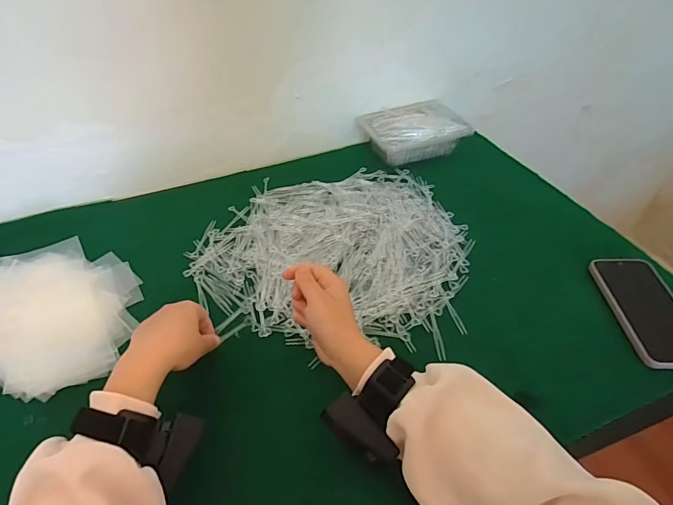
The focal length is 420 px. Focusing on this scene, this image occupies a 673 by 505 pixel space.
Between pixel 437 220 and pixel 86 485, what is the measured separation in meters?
0.533

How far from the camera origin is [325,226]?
632 mm

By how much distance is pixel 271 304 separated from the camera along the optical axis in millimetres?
537

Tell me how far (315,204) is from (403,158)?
189 millimetres

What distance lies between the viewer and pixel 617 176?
53.54 inches

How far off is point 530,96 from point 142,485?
0.962 meters

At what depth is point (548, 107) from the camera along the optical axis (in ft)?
3.080

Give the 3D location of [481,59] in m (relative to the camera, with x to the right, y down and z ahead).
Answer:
(0.276, -0.368, 0.814)

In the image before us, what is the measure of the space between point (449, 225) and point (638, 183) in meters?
1.045

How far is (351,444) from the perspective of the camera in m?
0.378

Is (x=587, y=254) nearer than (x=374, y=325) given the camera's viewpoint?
No

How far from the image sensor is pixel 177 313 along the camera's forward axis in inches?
16.75

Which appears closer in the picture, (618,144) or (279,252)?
(279,252)

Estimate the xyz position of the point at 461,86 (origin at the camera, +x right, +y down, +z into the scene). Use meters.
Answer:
(0.245, -0.327, 0.837)

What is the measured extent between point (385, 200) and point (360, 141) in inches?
7.07

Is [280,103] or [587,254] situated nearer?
[587,254]

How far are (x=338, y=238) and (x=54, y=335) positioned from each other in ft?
1.266

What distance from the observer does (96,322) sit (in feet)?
1.658

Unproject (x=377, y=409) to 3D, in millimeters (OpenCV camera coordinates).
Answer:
(37, 145, 388)

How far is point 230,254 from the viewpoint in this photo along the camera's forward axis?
599mm

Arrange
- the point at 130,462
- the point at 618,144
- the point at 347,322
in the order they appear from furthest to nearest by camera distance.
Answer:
the point at 618,144 → the point at 347,322 → the point at 130,462

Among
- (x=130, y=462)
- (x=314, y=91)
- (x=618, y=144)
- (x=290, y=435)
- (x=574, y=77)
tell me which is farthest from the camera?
(x=618, y=144)

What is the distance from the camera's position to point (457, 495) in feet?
1.150
